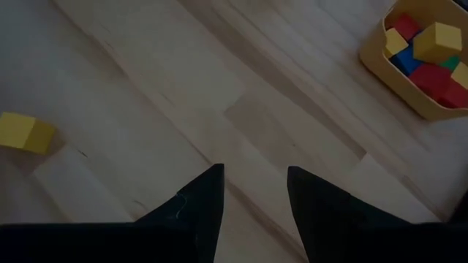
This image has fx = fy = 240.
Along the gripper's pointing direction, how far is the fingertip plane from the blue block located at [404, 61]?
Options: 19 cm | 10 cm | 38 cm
19 cm
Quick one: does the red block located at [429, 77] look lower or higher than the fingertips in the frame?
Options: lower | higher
higher
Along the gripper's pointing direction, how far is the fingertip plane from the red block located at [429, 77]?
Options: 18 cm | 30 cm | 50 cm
18 cm
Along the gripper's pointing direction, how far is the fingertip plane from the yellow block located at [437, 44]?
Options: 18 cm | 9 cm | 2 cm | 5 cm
18 cm
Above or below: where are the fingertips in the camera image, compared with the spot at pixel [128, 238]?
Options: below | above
above
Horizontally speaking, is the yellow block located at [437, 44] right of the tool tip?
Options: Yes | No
Yes
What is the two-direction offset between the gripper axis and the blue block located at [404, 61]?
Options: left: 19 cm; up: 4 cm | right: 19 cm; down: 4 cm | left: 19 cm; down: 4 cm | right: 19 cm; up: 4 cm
right: 19 cm; up: 4 cm
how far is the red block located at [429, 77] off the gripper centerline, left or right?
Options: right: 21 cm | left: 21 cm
right: 21 cm
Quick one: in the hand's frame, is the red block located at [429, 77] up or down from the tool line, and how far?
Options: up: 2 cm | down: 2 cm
up: 2 cm
